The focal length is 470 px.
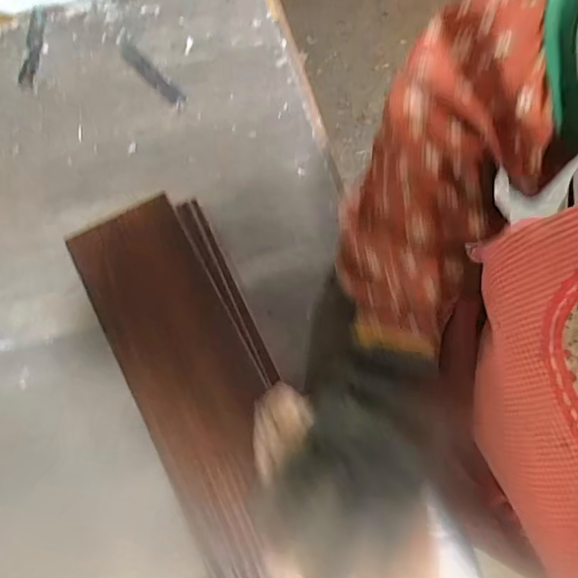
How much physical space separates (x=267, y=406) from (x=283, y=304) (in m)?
0.099

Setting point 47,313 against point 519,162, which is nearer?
point 519,162

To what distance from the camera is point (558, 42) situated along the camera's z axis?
21.7 cm

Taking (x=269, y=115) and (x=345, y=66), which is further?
(x=345, y=66)

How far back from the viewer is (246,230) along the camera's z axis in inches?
15.98

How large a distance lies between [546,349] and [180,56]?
0.428m

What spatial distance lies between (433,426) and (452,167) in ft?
0.526

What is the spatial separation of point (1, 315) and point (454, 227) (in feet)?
1.151

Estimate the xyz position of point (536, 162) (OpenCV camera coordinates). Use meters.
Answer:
(0.127, -0.065, 0.242)

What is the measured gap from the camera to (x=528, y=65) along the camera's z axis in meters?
0.229

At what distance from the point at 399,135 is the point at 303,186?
13.8cm

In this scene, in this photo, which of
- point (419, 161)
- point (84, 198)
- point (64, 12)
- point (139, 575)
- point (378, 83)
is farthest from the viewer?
point (378, 83)

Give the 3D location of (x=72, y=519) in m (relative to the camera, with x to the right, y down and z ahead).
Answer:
(-0.152, 0.161, 0.331)

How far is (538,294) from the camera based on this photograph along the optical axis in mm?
213

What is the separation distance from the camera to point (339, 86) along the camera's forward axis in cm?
147.5

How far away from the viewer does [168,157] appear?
42.6 cm

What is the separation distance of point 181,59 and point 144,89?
52mm

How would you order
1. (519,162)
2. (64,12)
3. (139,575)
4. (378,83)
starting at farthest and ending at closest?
(378,83) → (64,12) → (139,575) → (519,162)

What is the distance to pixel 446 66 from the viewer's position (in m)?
0.264

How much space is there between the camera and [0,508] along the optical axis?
13.16 inches

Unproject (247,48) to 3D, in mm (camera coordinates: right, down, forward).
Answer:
(-41, -238, 467)

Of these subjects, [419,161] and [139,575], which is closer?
[419,161]

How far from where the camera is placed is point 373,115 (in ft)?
4.643
